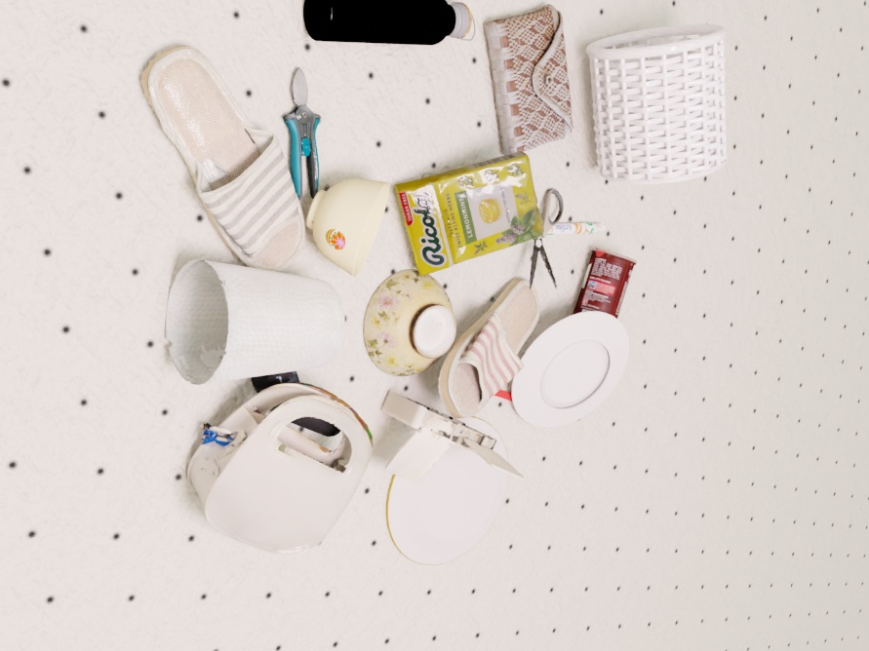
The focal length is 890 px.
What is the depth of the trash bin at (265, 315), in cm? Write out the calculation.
Edges: (165, 322), (345, 322)
Real span across the line of sight ≈ 20.1 cm
Span in the image = 345 - 165 = 180 px
Distance = focal length * real span / span in the image = 890 * 20.1 / 180 = 99.4 cm
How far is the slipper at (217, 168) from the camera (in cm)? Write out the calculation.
Edges: (170, 46), (287, 265)
Real span across the line of sight ≈ 27.3 cm
Span in the image = sqrt((287 - 170)^2 + (265 - 46)^2) = 248 px
Distance = focal length * real span / span in the image = 890 * 27.3 / 248 = 98.0 cm
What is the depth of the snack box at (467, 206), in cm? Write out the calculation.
Edges: (406, 230), (537, 196)
Real span across the line of sight ≈ 17.6 cm
Span in the image = sqrt((537 - 406)^2 + (230 - 196)^2) = 135 px
Distance = focal length * real span / span in the image = 890 * 17.6 / 135 = 116.0 cm
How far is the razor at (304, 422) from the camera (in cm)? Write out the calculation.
Edges: (267, 375), (339, 433)
Real span across the line of sight ≈ 11.4 cm
Span in the image = sqrt((339 - 267)^2 + (433 - 375)^2) = 92 px
Distance = focal length * real span / span in the image = 890 * 11.4 / 92 = 110.3 cm
